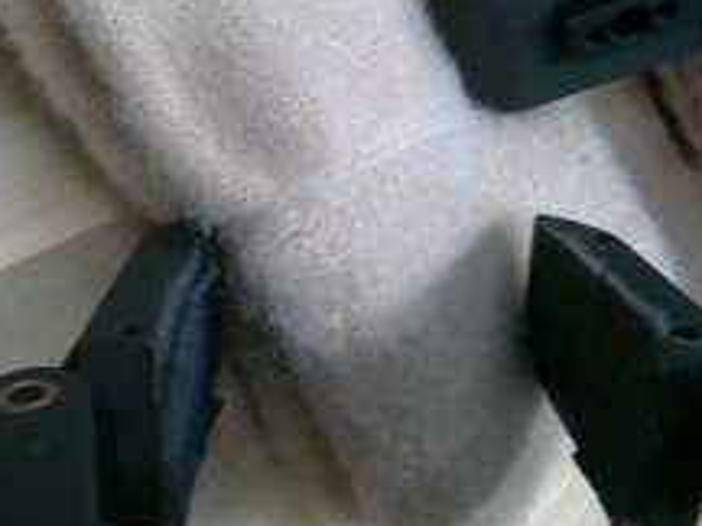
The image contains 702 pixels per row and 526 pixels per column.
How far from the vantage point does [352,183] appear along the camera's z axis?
10.2cm

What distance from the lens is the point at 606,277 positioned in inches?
3.20

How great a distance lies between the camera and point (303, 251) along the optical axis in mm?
99

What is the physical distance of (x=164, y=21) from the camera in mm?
92

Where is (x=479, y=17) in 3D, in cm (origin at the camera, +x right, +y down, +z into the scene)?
(2.0, -3.8, 10.8)

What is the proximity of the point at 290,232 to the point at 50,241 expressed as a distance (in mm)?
35

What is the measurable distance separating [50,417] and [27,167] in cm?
5.4

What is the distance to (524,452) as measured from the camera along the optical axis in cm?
11.3

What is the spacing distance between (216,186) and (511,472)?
0.067 metres

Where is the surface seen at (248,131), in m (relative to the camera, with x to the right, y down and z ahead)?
(-0.014, -0.018, 0.096)

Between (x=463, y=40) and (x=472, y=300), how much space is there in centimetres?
4.3

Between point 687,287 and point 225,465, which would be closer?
point 225,465

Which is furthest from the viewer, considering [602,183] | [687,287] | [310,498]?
[687,287]

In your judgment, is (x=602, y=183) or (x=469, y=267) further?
(x=602, y=183)

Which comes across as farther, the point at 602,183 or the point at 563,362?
the point at 602,183

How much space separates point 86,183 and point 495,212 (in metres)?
0.064

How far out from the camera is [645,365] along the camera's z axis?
0.072 meters

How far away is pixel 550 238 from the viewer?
0.308ft

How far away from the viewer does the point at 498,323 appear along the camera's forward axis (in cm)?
10.1

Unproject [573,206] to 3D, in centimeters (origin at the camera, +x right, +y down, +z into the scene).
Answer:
(4.0, -1.1, 13.1)

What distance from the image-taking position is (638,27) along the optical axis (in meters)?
0.107

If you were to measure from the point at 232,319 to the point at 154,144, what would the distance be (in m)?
0.026

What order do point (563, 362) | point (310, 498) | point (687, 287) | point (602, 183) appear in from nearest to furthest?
point (563, 362) → point (310, 498) → point (602, 183) → point (687, 287)
